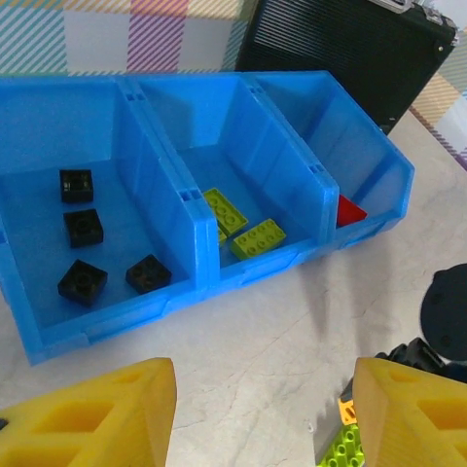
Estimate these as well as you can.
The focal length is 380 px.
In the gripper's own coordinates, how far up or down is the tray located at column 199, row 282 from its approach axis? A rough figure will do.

down: 12 centimeters

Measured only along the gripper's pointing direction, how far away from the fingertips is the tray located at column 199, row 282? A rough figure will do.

approximately 22 centimeters

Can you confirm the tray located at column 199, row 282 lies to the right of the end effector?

no

